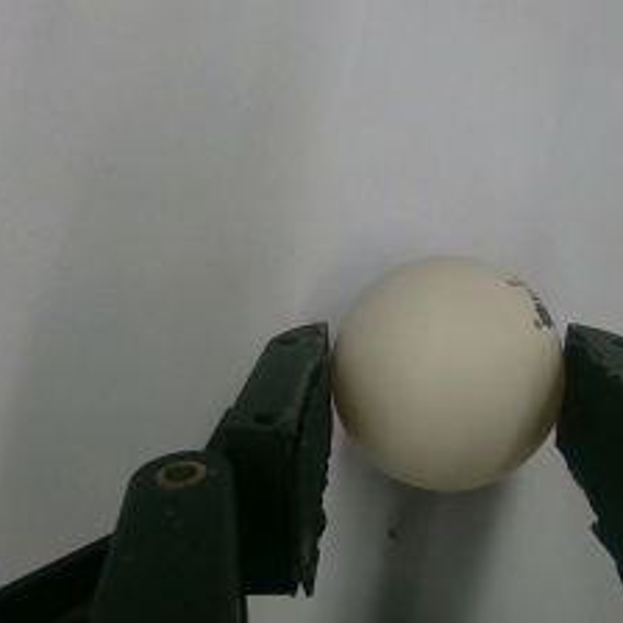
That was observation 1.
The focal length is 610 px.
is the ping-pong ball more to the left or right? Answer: right
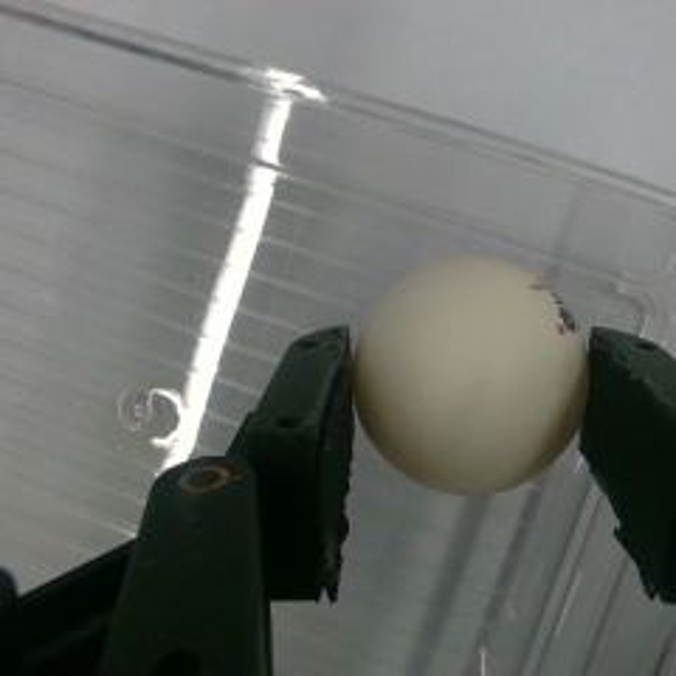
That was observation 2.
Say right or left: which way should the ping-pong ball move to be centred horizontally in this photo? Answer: left
